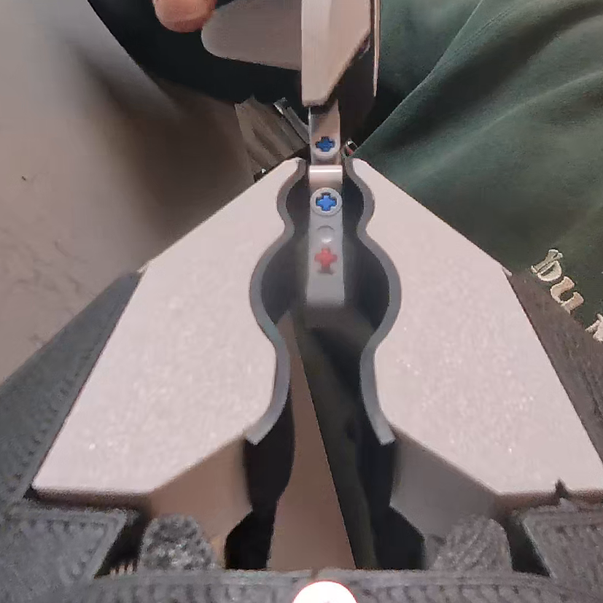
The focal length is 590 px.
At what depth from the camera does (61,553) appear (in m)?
0.06

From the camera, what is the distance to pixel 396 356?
82mm

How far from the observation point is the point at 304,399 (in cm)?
27.9

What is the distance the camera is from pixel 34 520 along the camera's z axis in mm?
67

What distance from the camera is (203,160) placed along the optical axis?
300 mm

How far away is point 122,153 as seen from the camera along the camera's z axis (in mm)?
231

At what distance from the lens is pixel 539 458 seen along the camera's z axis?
70 millimetres

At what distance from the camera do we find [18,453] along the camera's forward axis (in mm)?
73

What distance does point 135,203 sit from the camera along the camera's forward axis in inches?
8.76
